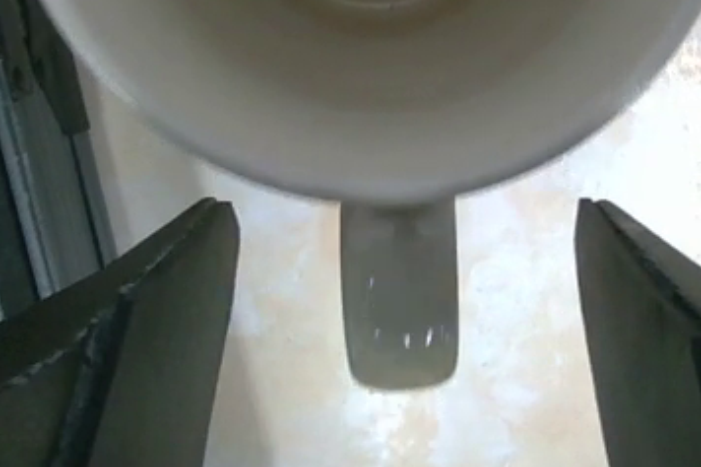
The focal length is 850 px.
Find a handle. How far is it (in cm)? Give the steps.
Pixel: (398, 255)
Endpoints: (343, 296), (456, 293)
Size in pixels = sqrt((456 - 343)^2 + (296 - 293)^2) = 113 px
True size ≈ 1.7 cm
Distance = focal length * true size / size in pixels = 850 * 1.7 / 113 = 12.8 cm
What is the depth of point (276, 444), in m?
0.270
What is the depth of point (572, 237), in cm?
25.9
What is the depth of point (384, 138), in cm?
11.8
